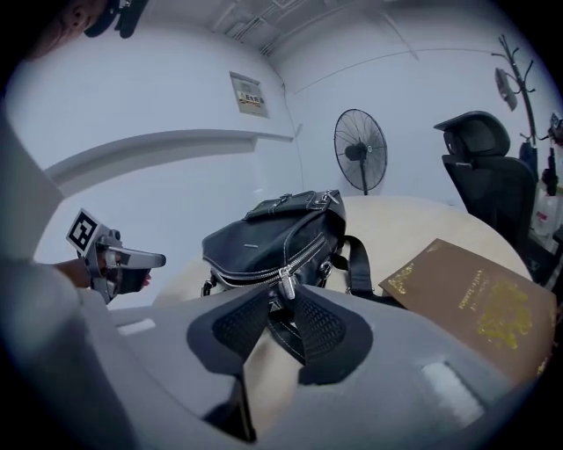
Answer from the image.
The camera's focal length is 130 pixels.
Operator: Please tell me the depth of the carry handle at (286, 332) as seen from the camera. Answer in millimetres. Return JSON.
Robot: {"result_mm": 143}
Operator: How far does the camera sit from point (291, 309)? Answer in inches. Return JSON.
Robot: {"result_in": 5.7}
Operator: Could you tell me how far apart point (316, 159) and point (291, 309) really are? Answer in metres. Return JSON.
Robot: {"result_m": 1.693}
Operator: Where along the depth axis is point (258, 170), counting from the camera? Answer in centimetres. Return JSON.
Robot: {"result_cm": 128.9}
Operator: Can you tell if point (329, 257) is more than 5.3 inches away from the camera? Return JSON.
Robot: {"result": true}
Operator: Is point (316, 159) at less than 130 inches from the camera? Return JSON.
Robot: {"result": true}
